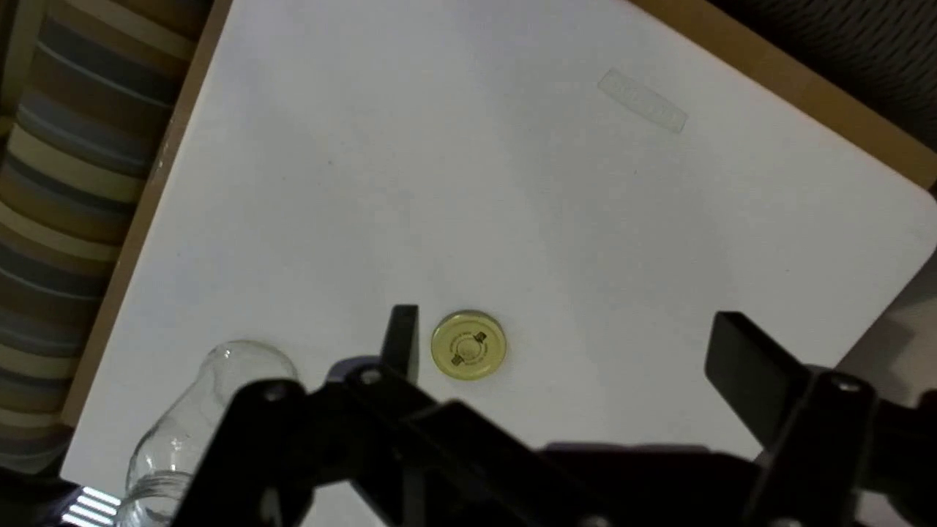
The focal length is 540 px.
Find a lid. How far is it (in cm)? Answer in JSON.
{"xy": [469, 345], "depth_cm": 46.3}
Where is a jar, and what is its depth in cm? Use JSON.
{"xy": [179, 431], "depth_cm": 33.9}
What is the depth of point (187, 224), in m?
0.425
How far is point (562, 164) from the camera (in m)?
0.422
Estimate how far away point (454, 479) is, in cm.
8.5
